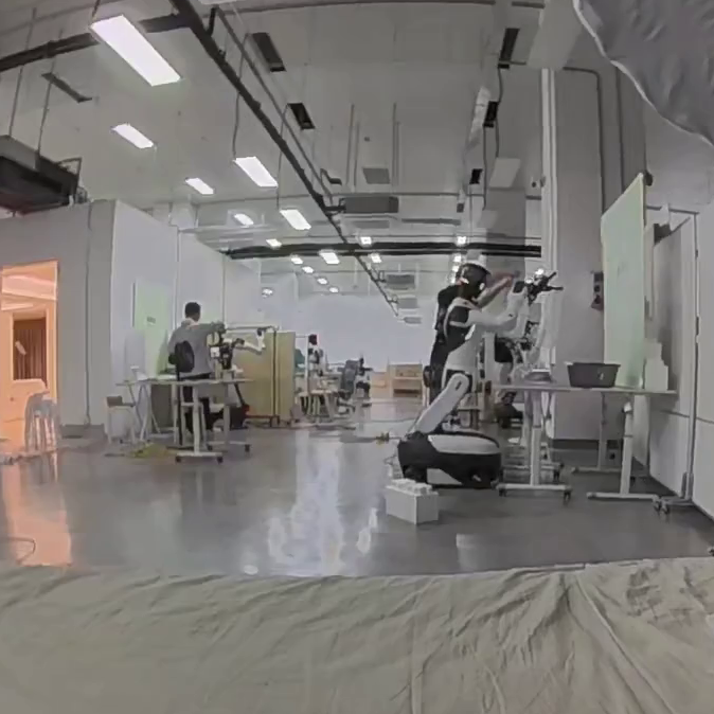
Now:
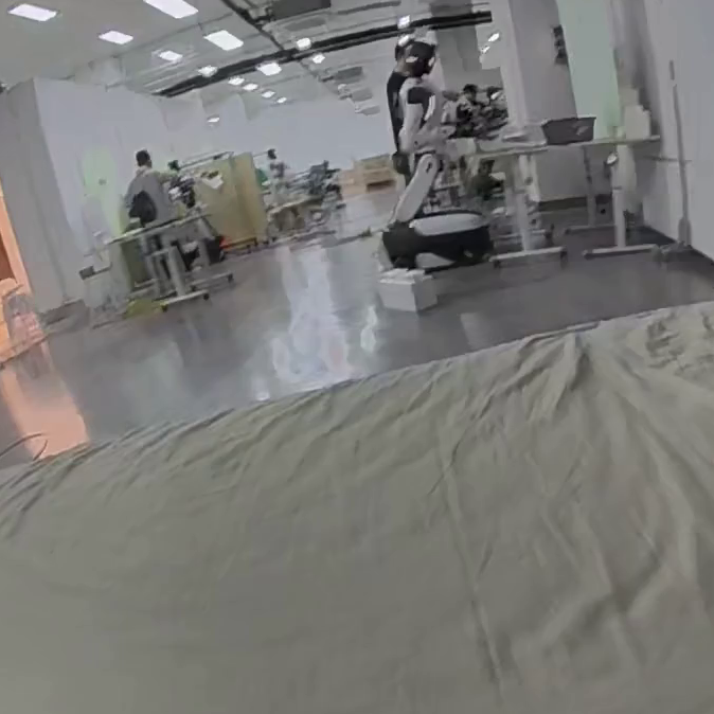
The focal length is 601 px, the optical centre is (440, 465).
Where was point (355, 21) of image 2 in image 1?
[416, 231]
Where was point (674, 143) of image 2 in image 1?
[688, 399]
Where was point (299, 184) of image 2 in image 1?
[331, 375]
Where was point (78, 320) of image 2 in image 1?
[94, 443]
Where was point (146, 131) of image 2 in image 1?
[203, 285]
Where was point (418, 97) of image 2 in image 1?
[461, 316]
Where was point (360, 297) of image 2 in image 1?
[365, 497]
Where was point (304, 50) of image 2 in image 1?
[365, 247]
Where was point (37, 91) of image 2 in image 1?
[116, 213]
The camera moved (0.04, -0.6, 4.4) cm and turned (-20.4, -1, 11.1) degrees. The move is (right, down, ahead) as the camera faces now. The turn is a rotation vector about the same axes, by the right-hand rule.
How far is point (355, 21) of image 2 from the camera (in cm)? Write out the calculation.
Same point in image 1: (416, 231)
Lens distortion: too large to triangulate
Depth by eye ≈ 590.6 cm
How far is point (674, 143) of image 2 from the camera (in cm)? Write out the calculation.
Same point in image 1: (688, 399)
Lens distortion: too large to triangulate
Depth by eye ≈ 296.1 cm
